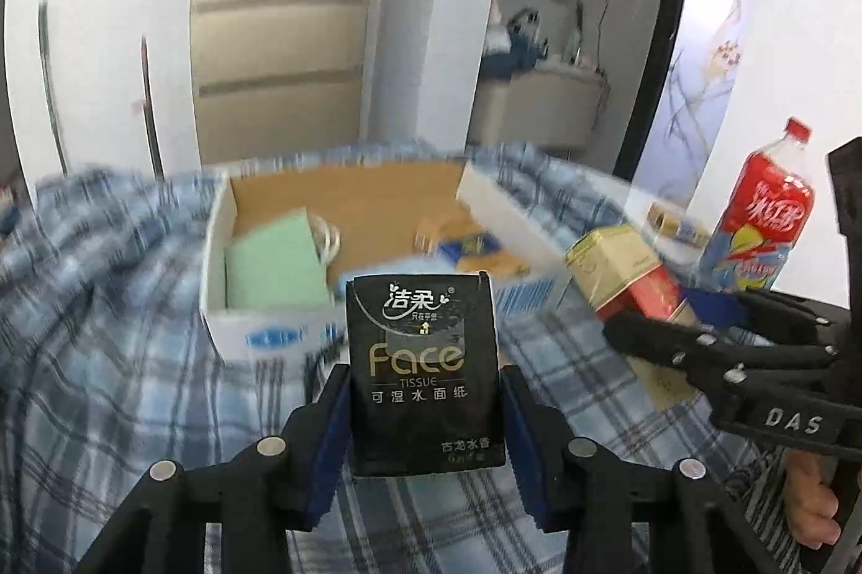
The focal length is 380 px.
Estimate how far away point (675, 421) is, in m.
0.204
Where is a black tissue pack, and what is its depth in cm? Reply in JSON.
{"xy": [425, 362], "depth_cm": 11.4}
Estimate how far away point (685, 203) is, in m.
1.632
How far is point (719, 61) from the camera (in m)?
1.210
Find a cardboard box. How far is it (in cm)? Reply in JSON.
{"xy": [380, 205], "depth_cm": 36.6}
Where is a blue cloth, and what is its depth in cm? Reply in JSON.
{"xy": [135, 401], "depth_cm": 16.5}
